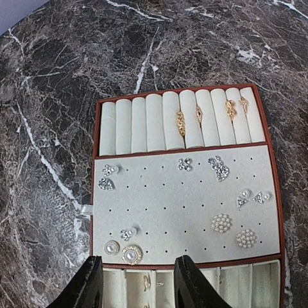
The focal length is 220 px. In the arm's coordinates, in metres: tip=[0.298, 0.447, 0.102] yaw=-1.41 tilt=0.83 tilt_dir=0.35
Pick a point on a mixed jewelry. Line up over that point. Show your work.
Mixed jewelry: at (220, 224)
Going straight down, the gripper lands at: (156, 254)
Offset right in the picture ≈ 0.048 m
Offset up in the picture ≈ 0.020 m
Picture right, in the arm's axes = (cos(yaw), sin(yaw)) = (cos(-1.41), sin(-1.41)) = (0.160, -0.987)
Picture up, in the arm's axes = (-sin(yaw), cos(yaw)) = (0.987, 0.160)
Move = offset right × picture right + offset up × picture up = 0.048 × (0.160, -0.987) + 0.020 × (0.987, 0.160) = (0.027, -0.044) m
Target = tip + move = (0.298, 0.447) + (0.027, -0.044) = (0.325, 0.403) m
Distance to move = √(0.027² + (-0.044)²) = 0.052 m
Lined up before moving (within 0.02 m)? 0.052 ≥ 0.02, so no
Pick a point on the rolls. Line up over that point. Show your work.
Rolls: at (131, 125)
Going straight down, the gripper lands at: (156, 254)
Offset right in the picture ≈ -0.021 m
Offset up in the picture ≈ 0.110 m
Picture right, in the arm's axes = (cos(yaw), sin(yaw)) = (cos(-1.41), sin(-1.41)) = (0.160, -0.987)
Picture up, in the arm's axes = (-sin(yaw), cos(yaw)) = (0.987, 0.160)
Move = offset right × picture right + offset up × picture up = -0.021 × (0.160, -0.987) + 0.110 × (0.987, 0.160) = (0.105, 0.038) m
Target = tip + move = (0.298, 0.447) + (0.105, 0.038) = (0.403, 0.485) m
Distance to move = √(0.105² + 0.038²) = 0.112 m
Lined up before moving (within 0.02 m)? 0.112 ≥ 0.02, so no
